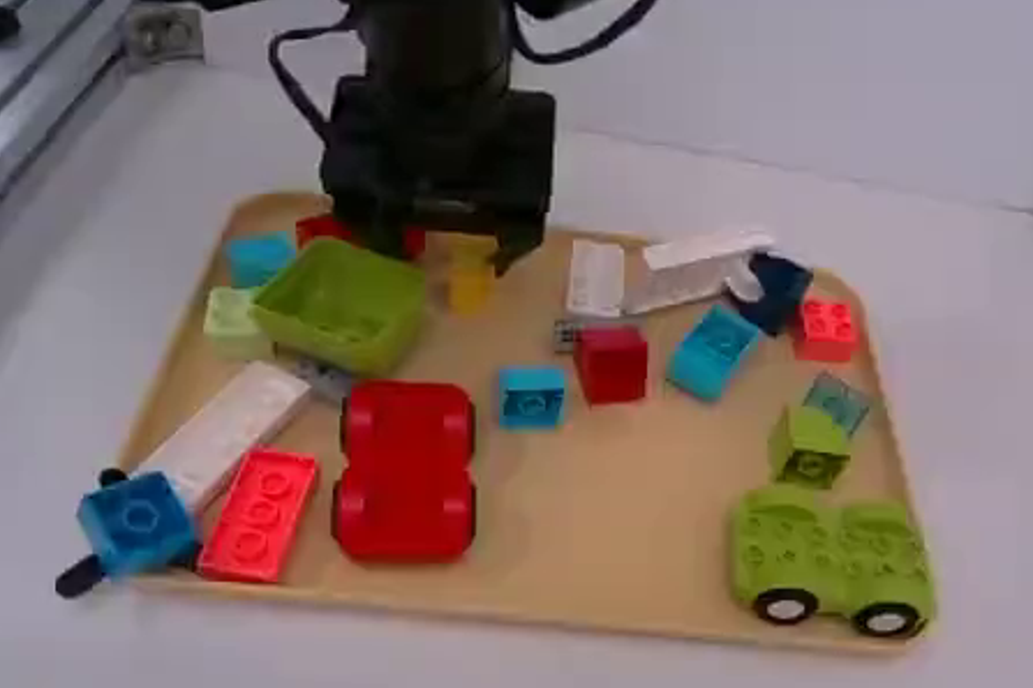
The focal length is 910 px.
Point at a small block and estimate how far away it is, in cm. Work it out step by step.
Pixel: (248, 548)
Opposite edges: (224, 503), (295, 531)
Apparent size = sqrt((295 - 224)**2 + (531 - 503)**2) = 76 px
True size ~ 3.4 cm
Distance = focal length * true size / apparent size = 910 * 3.4 / 76 = 40.7 cm
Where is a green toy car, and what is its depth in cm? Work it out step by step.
Pixel: (807, 559)
Opposite edges: (732, 548), (926, 573)
Apparent size = sqrt((926 - 732)**2 + (573 - 548)**2) = 196 px
True size ~ 9.3 cm
Distance = focal length * true size / apparent size = 910 * 9.3 / 196 = 43.2 cm
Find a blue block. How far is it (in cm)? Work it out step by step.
Pixel: (135, 520)
Opposite edges: (115, 483), (158, 567)
Apparent size = sqrt((158 - 115)**2 + (567 - 483)**2) = 94 px
True size ~ 3.8 cm
Distance = focal length * true size / apparent size = 910 * 3.8 / 94 = 36.8 cm
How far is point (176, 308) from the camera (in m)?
0.479
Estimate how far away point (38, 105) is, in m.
0.514
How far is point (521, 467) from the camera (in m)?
0.449
